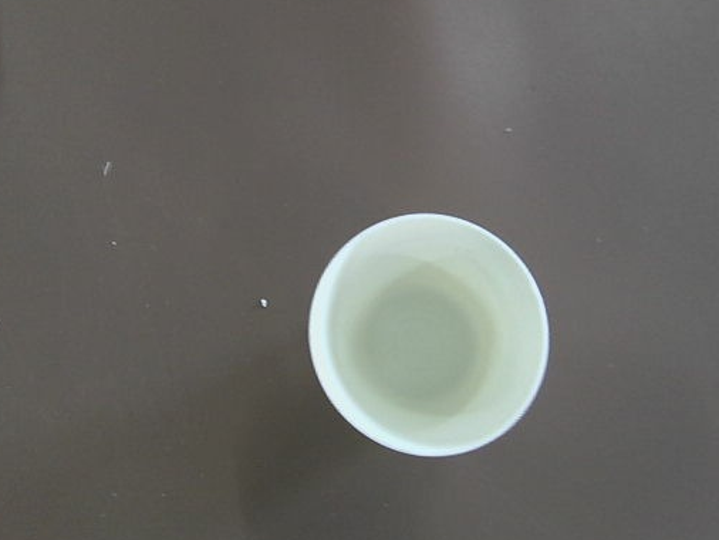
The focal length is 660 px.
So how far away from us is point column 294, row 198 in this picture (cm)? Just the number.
31.1
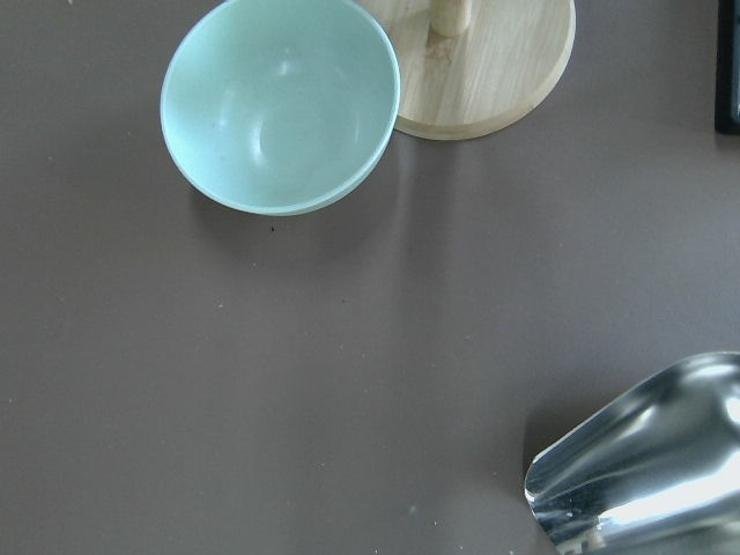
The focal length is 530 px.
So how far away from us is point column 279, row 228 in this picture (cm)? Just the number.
34.0
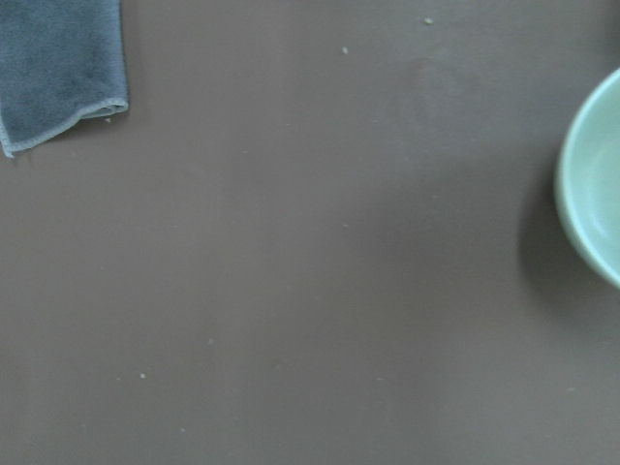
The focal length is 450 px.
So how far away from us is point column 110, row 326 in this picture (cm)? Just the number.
31.9
